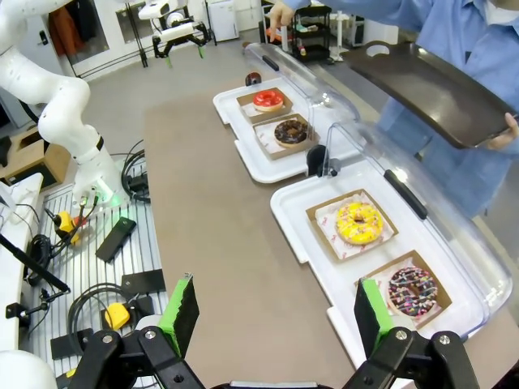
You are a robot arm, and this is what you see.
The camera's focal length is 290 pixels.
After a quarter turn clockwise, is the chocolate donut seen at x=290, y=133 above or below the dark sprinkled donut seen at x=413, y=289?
above
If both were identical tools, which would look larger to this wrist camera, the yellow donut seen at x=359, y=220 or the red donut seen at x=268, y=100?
the yellow donut
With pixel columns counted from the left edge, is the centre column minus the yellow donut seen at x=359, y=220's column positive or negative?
negative
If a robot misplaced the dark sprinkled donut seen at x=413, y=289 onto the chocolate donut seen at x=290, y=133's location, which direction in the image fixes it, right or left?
right
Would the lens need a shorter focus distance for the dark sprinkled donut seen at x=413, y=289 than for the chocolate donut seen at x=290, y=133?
yes
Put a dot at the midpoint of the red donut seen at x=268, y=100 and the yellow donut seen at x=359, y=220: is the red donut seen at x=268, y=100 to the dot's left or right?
left
